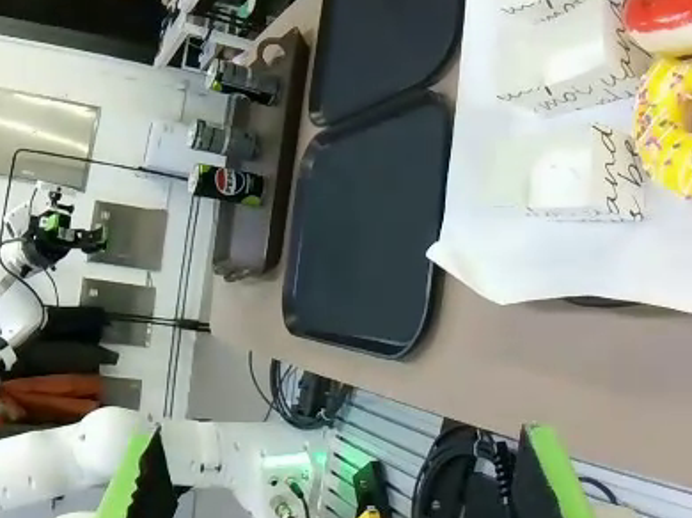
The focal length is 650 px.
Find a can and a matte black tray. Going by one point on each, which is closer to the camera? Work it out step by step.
Can: at (217, 183), depth ~ 104.2 cm
Matte black tray: at (368, 210), depth ~ 68.5 cm
Comparison: 68.5 < 104.2
Closer: matte black tray
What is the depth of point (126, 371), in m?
4.21
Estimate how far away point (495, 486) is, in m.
0.61
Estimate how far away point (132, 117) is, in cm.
422.8
